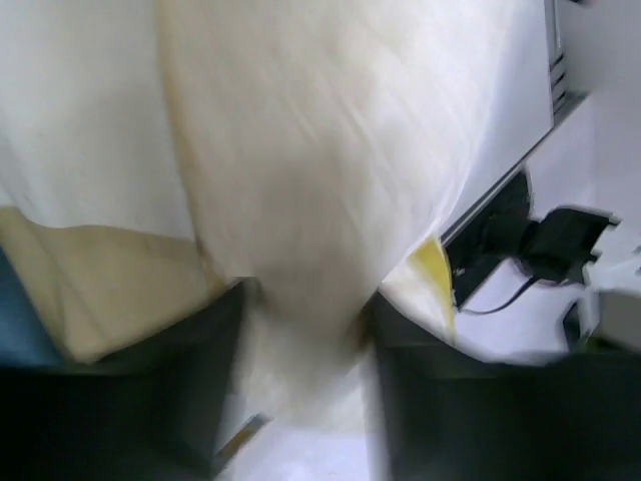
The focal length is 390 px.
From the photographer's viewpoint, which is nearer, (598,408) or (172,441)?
(598,408)

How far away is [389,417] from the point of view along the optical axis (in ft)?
0.27

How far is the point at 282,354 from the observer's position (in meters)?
0.14

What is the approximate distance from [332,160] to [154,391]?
0.09 m

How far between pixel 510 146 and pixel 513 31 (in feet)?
0.47

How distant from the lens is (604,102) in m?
0.61

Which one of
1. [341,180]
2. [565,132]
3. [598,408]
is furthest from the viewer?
[565,132]

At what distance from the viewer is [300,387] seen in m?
0.14

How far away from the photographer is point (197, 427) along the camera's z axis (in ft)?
0.28

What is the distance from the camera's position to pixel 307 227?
0.13 m

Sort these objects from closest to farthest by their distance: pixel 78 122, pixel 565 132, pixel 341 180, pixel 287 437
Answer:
pixel 341 180 < pixel 78 122 < pixel 287 437 < pixel 565 132

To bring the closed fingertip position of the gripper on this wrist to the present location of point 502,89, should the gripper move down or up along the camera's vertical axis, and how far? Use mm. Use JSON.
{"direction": "up", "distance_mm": 213}

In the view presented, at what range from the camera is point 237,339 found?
12.2 centimetres

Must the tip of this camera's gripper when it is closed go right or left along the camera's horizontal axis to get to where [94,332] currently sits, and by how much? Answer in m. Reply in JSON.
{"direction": "left", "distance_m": 0.118}

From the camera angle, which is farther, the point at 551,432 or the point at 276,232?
the point at 276,232

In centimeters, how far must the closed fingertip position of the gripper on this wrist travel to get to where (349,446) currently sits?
43.9

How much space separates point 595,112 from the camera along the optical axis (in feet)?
2.06

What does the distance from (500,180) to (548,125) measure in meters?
0.13

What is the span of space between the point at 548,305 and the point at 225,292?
0.79 metres

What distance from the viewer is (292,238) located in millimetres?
131

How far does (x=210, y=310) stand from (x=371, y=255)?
0.05 meters

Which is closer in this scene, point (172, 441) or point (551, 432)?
point (551, 432)

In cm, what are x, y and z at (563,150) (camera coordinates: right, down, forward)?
(38.5, -14.8, 61.8)

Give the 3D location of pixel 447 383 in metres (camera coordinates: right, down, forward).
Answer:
(0.015, 0.016, 0.046)

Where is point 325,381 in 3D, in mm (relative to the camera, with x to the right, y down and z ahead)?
(2, 48, 138)

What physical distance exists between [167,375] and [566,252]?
480 mm

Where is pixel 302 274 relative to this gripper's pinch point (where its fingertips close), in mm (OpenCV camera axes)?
(0, -7, -19)
